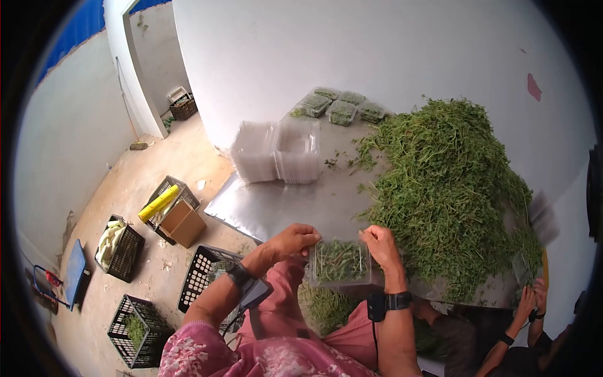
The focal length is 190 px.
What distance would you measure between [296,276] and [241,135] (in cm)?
49.0

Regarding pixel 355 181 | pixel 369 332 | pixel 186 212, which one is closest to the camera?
pixel 369 332

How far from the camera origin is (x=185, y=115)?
227.5cm

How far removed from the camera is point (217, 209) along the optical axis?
1.704 feet

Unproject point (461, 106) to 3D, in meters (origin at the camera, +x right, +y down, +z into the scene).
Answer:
(0.545, -0.313, 0.469)

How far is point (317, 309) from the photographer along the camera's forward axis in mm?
1017

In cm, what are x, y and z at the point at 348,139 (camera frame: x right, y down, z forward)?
(15.4, -20.9, 71.4)

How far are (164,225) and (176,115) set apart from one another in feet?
6.849

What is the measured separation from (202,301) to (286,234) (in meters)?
0.220

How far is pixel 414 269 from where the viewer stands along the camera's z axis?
410 mm

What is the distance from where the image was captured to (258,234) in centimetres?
49.1

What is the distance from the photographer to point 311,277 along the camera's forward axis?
0.388m

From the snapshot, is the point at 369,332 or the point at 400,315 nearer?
the point at 400,315

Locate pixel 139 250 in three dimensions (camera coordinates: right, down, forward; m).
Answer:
(-1.492, 0.493, 1.159)

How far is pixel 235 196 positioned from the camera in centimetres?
54.6

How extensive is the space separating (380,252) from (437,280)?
22.8 centimetres

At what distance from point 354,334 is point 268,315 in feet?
0.791

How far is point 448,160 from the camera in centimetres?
42.7

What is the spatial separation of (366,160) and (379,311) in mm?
478

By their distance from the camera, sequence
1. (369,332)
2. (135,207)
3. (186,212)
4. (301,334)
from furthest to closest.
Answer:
(135,207) > (186,212) > (301,334) > (369,332)

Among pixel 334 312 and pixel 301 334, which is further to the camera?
pixel 334 312

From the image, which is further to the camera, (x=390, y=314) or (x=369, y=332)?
(x=369, y=332)

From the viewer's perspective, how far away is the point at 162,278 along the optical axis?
1099 millimetres
